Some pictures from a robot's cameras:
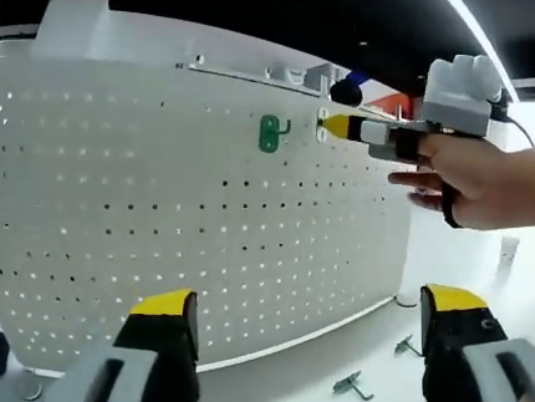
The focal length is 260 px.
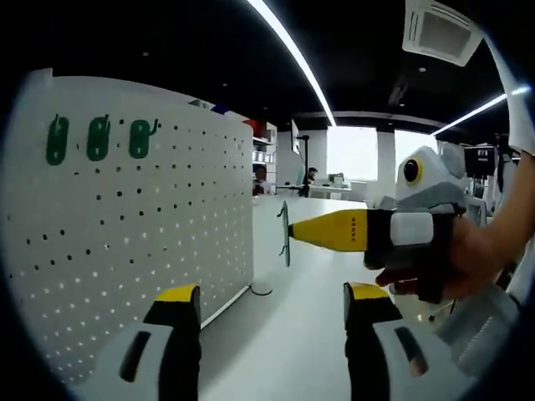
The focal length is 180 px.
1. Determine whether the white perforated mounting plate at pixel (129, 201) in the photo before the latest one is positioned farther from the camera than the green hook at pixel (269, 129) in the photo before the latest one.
Nope
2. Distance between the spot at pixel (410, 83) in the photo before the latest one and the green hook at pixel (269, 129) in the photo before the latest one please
Looks like 178.4 inches.
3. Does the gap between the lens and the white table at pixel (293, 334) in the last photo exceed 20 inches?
Nope
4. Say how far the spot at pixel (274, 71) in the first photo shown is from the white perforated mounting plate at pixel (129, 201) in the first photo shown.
Just about 119.4 inches.
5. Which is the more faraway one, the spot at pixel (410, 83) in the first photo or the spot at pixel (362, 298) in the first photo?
Farther: the spot at pixel (410, 83) in the first photo
